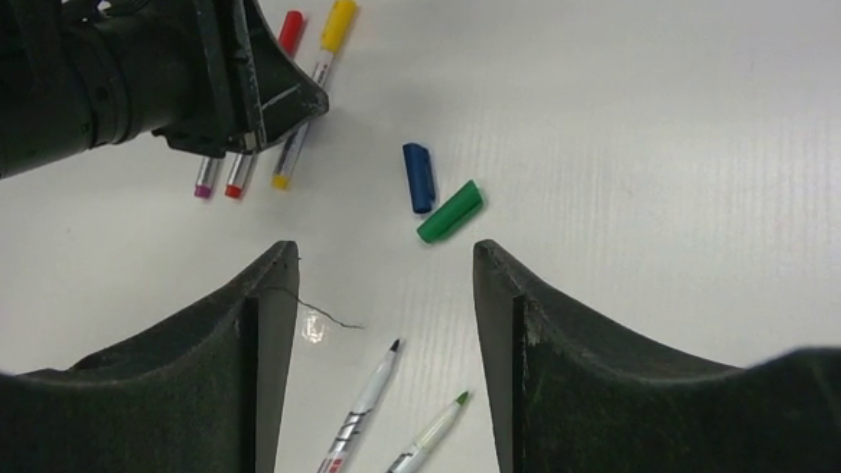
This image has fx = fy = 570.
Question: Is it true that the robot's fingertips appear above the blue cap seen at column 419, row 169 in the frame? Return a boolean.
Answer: False.

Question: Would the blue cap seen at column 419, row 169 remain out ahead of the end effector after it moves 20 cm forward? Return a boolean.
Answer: False

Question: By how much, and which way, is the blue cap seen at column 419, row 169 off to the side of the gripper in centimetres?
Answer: Estimate: 1.9 cm right.

